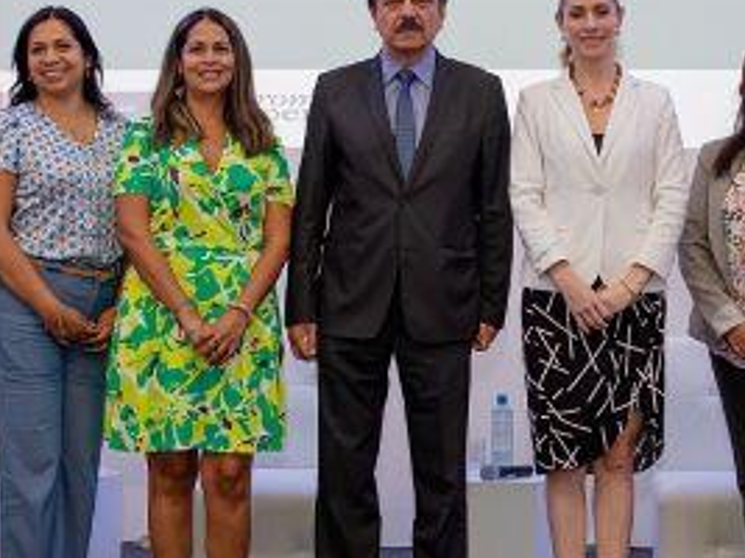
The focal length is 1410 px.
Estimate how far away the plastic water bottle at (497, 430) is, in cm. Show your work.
Edge pixels: (499, 392), (499, 478)
Real span ≈ 25.9 cm
Apparent span = 478 − 392 = 86 px
Depth = focal length × real span ÷ apparent span = 1410 × 25.9 ÷ 86 = 424.6 cm
